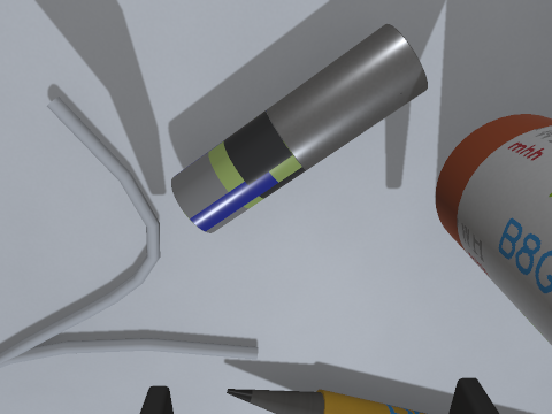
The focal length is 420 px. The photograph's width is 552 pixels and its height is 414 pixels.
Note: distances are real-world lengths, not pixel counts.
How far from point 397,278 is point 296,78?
7.1cm

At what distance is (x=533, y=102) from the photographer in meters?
0.114

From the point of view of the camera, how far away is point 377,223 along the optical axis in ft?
0.415

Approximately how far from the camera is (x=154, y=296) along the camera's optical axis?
0.134 meters

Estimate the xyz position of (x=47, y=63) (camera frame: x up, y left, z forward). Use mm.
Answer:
(36, 58, 105)

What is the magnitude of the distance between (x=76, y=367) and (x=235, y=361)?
55 mm

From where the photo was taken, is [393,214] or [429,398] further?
[429,398]

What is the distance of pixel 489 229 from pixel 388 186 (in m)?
0.033

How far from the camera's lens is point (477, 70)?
0.110 meters

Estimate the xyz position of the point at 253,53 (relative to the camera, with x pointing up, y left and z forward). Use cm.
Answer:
(3.9, 0.6, 10.6)

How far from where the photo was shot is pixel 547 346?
0.149 meters

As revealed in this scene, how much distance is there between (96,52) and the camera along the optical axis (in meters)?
0.104

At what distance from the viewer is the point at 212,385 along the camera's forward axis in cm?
15.0

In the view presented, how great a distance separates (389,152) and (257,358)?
0.263 ft

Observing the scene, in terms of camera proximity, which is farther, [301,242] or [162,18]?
[301,242]

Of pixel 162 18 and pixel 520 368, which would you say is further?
pixel 520 368

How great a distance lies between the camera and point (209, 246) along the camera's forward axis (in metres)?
0.127
